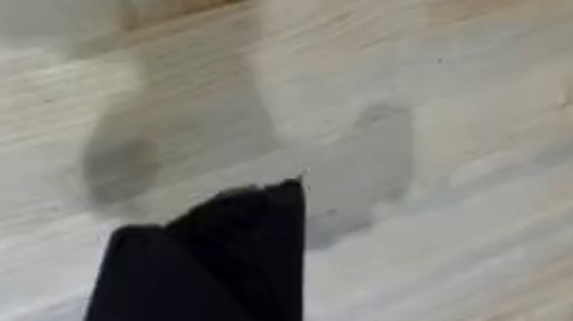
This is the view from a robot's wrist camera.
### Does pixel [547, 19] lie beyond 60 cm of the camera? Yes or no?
No.

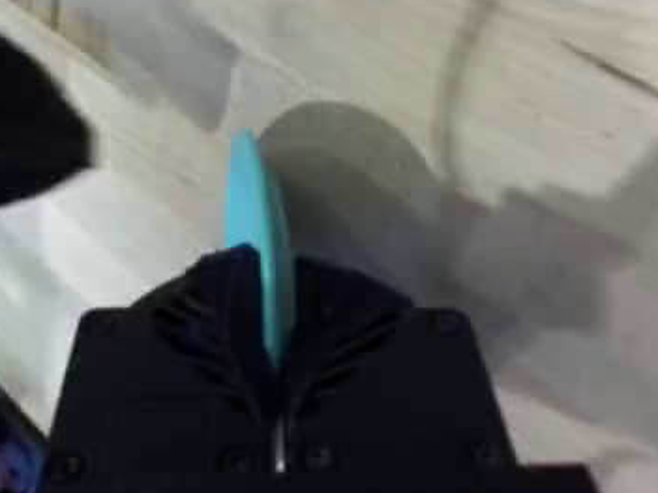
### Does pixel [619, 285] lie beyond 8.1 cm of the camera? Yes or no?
Yes.

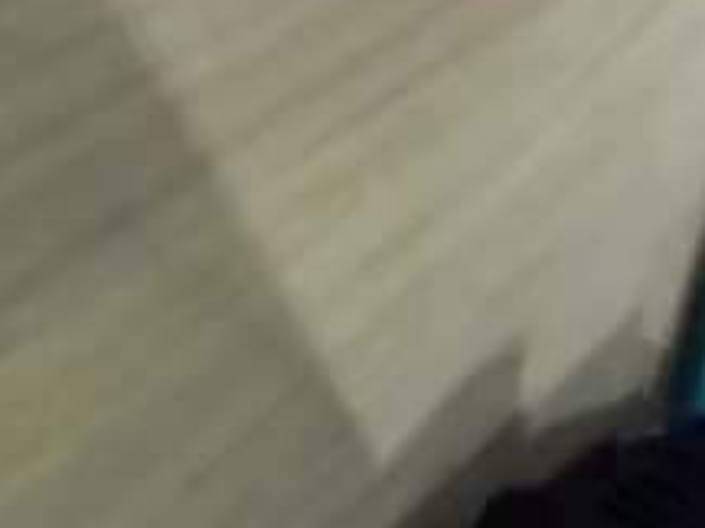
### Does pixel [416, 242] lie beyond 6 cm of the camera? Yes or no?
Yes.

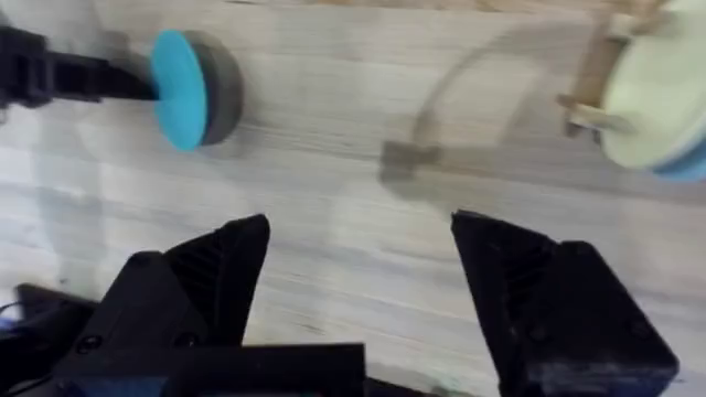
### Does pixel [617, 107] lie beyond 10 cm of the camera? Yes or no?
Yes.

